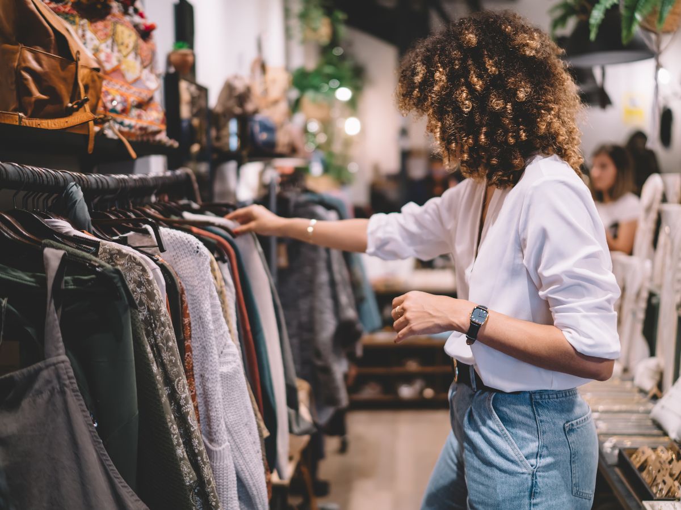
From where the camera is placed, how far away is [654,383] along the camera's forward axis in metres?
2.23

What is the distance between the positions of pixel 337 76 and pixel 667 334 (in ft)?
14.4

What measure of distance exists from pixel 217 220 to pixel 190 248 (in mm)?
384

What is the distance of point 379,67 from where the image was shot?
841cm

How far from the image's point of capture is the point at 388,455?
3807 mm

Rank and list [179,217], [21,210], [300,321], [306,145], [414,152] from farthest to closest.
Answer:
[414,152] → [306,145] → [300,321] → [179,217] → [21,210]

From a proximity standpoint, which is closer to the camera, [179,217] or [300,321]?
[179,217]

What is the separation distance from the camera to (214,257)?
1.45 metres

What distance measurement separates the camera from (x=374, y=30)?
26.8ft

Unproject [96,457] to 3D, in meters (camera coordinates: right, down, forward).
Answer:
(-0.38, 0.32, 0.93)

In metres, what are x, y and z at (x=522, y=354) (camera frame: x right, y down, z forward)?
(0.37, 0.20, 1.21)

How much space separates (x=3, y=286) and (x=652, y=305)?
2484 mm

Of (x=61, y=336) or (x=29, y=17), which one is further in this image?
(x=29, y=17)

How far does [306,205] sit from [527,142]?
1.67 meters

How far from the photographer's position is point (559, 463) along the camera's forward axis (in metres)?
1.27

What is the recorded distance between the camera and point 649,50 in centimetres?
237

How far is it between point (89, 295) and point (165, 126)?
1170mm

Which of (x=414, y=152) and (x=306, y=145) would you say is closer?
(x=306, y=145)

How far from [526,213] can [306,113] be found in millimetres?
4625

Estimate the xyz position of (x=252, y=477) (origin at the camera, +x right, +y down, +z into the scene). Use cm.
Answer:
(-20, 51, 137)

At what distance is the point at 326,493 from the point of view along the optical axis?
332 centimetres

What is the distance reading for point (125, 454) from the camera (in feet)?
3.31

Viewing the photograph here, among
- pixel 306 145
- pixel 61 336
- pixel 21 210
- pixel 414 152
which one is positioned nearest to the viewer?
pixel 61 336
